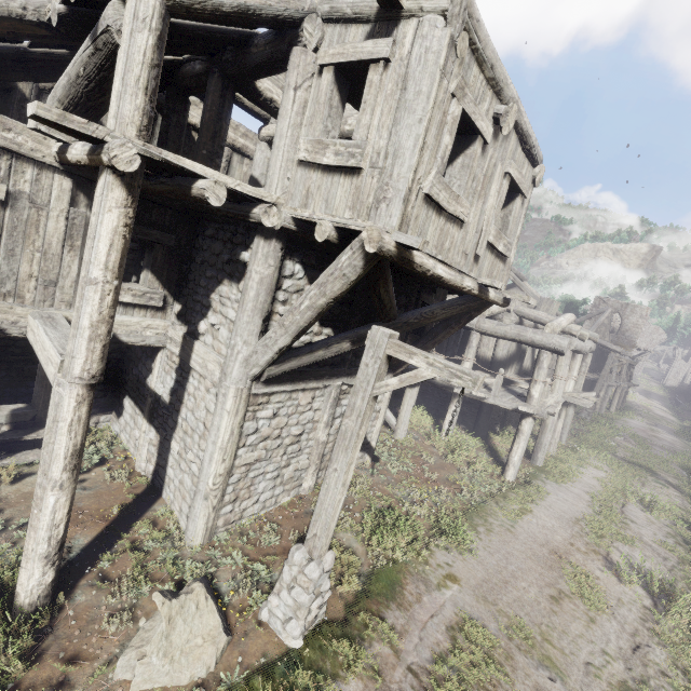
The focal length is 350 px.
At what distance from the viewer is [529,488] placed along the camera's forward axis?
10734mm

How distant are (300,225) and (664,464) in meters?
22.1

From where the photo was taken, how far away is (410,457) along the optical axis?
36.6ft

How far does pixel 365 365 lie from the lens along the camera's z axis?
4.68m

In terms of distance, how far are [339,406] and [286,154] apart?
17.7 feet

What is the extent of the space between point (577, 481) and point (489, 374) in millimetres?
4598

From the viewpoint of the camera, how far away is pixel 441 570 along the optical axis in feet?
22.3

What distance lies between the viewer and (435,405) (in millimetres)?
15664

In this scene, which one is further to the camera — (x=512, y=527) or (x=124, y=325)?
(x=512, y=527)

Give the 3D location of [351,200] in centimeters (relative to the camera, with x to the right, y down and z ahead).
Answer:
(8, -196, 466)

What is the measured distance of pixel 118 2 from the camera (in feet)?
12.1

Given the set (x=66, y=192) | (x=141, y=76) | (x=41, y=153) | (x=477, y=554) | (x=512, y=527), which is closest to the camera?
(x=141, y=76)

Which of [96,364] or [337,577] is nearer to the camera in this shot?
[96,364]

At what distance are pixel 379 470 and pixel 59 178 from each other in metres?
9.44

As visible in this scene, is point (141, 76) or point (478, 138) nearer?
point (141, 76)

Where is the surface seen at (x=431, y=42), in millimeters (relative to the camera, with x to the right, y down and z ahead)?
(975, -3439, 3924)

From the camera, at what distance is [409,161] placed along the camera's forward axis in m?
4.13

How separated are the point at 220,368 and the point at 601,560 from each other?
9.73 metres

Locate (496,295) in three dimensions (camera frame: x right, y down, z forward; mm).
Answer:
(3196, -1065, 7332)

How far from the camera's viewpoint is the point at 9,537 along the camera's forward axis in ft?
19.7

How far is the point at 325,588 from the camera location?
17.3 feet

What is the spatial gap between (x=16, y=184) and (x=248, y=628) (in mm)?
7488

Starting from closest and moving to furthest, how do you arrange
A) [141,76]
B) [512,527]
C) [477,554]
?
[141,76] → [477,554] → [512,527]
